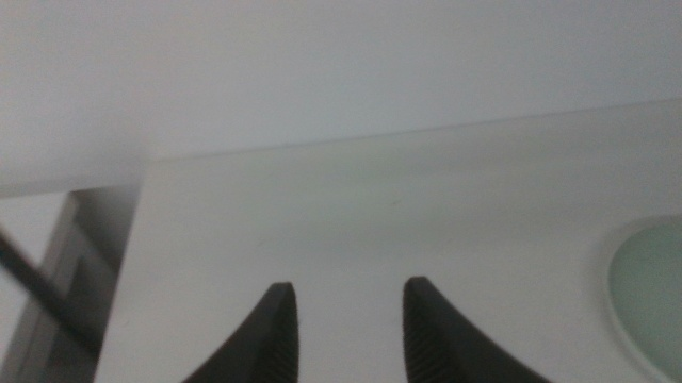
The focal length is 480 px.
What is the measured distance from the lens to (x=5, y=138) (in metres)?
0.553

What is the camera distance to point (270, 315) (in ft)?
0.316

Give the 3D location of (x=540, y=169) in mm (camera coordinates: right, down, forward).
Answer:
(214, -27, 532)

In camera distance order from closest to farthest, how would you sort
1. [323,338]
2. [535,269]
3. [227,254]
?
1. [323,338]
2. [535,269]
3. [227,254]

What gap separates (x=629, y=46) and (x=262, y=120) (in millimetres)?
411

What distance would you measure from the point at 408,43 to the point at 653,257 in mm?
308

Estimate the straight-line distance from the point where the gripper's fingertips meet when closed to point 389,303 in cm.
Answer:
31.6

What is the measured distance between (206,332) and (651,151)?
19.81 inches

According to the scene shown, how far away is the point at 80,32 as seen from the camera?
46.7cm

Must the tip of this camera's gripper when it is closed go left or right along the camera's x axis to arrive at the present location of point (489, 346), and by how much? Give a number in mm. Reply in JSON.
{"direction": "right", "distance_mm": 21}

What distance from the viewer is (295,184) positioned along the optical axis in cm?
54.9

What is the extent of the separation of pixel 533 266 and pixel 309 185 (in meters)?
0.248

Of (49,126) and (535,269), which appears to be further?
(49,126)

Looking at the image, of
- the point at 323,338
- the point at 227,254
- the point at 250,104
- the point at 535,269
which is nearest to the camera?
the point at 323,338

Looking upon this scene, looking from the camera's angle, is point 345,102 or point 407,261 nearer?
point 407,261

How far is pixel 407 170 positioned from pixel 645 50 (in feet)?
0.946

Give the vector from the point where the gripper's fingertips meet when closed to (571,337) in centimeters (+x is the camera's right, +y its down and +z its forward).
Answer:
(17.8, 8.8, 27.2)

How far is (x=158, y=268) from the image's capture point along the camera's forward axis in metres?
0.482

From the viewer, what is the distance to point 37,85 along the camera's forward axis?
0.506 metres

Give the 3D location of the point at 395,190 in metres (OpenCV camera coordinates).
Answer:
(0.054, -0.003, 0.526)

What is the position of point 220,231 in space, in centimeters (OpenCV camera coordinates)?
(-13.3, 4.0, 50.9)

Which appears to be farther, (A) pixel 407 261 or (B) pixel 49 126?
(B) pixel 49 126

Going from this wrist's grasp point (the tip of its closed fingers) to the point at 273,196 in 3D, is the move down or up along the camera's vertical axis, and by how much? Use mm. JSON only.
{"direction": "up", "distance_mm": 26}

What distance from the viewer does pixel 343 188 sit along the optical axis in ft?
1.761

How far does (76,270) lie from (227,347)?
59.1 cm

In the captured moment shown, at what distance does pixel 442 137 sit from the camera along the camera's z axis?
0.585m

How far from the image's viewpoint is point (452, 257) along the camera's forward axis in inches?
17.94
